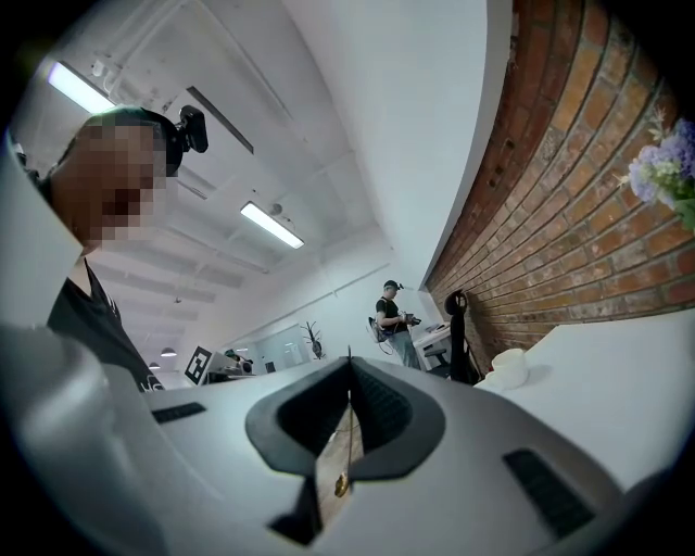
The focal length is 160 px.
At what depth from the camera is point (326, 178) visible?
2.156 metres

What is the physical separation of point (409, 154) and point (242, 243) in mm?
3177

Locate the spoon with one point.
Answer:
[341,485]

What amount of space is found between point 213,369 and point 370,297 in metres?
2.977

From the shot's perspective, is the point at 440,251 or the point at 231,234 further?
the point at 231,234

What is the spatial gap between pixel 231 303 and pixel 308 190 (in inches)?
154.93

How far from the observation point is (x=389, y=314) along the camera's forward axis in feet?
7.486

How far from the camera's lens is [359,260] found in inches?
130.72

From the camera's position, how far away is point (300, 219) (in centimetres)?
268.0

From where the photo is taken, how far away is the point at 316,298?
11.136ft

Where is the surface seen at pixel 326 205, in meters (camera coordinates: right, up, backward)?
(-0.402, 1.230, -2.629)

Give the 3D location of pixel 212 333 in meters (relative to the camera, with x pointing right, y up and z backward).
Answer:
(-4.351, -1.765, -4.131)

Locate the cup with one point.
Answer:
[509,368]

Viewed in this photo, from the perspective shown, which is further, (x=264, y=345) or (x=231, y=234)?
(x=264, y=345)

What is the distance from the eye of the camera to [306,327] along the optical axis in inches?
130.61

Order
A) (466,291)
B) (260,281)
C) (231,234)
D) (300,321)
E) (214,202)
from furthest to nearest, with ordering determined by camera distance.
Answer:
(260,281)
(300,321)
(231,234)
(214,202)
(466,291)

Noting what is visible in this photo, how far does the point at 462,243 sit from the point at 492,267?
0.940 feet

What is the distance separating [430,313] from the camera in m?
2.598

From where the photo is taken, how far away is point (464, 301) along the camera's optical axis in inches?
45.64
